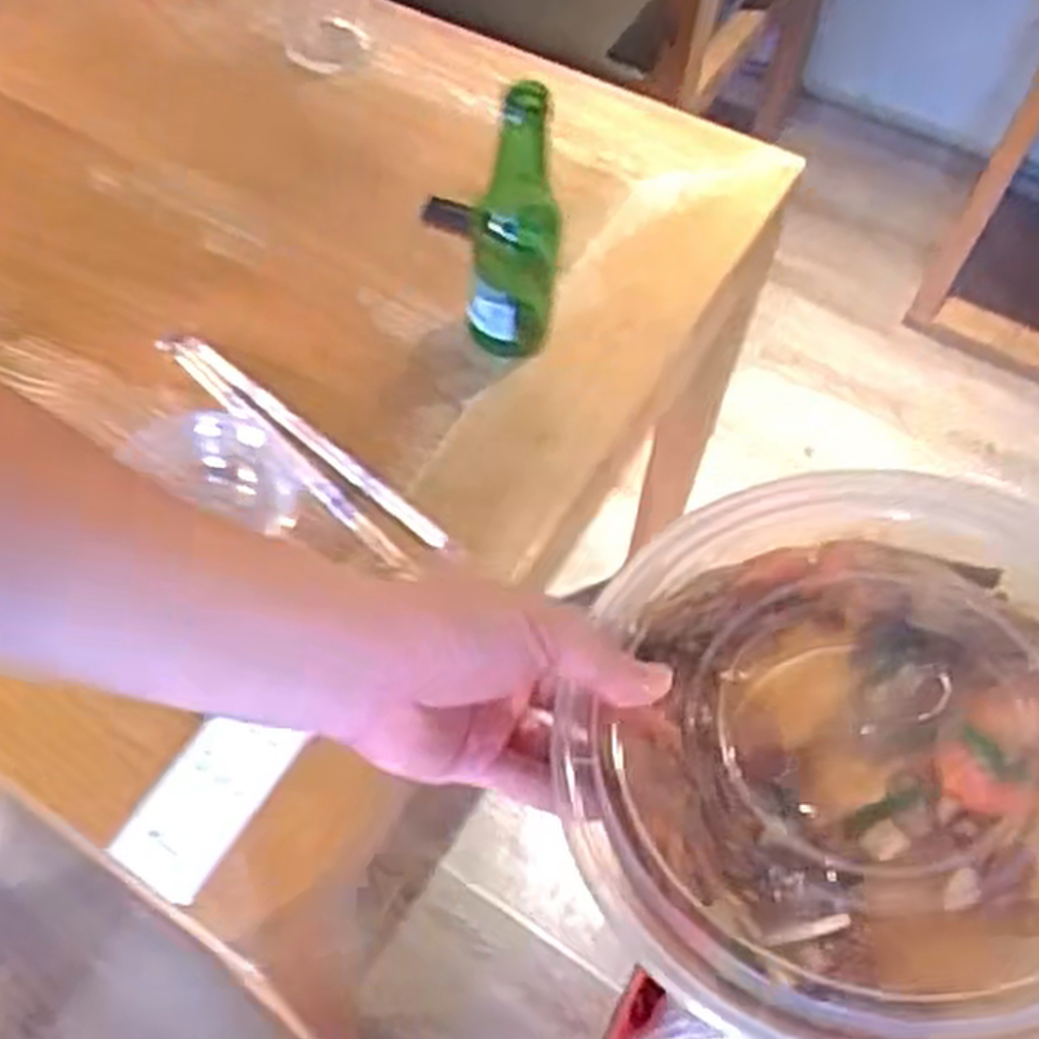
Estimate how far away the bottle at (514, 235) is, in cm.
67.6
